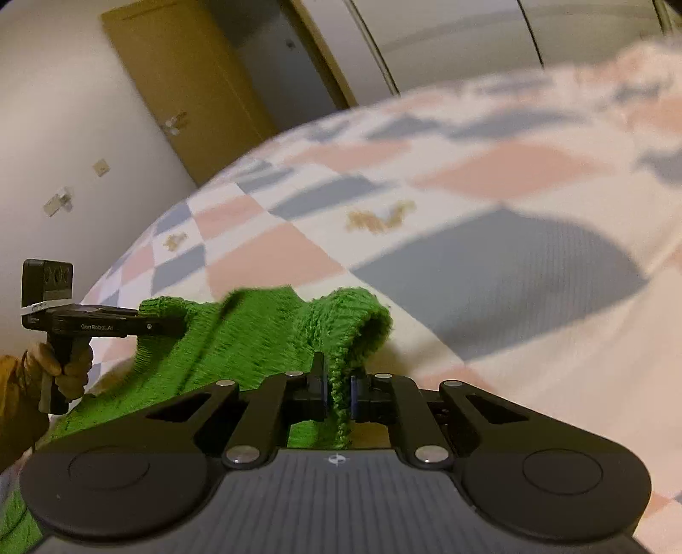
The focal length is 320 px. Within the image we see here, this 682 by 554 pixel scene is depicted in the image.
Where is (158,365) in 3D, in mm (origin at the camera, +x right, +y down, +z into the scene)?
(-179, 74, 277)

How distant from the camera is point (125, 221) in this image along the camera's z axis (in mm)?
1588

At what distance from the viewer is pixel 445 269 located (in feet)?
0.665

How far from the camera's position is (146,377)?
0.272m

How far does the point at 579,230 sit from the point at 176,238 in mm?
670

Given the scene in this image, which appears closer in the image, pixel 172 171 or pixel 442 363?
pixel 442 363

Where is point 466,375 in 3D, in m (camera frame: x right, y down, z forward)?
(0.064, 0.043, 0.148)

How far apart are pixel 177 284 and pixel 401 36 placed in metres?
1.777

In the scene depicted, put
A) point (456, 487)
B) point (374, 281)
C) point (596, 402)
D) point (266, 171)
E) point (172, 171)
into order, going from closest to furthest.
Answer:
1. point (456, 487)
2. point (596, 402)
3. point (374, 281)
4. point (266, 171)
5. point (172, 171)

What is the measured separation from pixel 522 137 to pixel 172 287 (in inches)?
19.88

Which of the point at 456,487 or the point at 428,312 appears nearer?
the point at 456,487

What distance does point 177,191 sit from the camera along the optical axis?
6.043ft

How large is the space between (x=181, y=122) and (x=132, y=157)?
391 millimetres

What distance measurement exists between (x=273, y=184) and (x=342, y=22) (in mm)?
1600

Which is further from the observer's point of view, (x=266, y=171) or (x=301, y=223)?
(x=266, y=171)

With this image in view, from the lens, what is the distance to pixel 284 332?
20.0cm

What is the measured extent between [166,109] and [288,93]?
185.4 centimetres

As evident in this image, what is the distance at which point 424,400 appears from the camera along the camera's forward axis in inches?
3.27

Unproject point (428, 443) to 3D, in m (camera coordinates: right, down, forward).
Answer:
(0.019, 0.033, 0.061)

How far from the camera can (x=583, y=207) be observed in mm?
174

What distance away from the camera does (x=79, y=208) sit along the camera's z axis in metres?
1.342

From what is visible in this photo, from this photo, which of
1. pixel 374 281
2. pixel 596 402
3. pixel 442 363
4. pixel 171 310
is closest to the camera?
pixel 596 402

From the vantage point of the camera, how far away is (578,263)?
0.150 metres
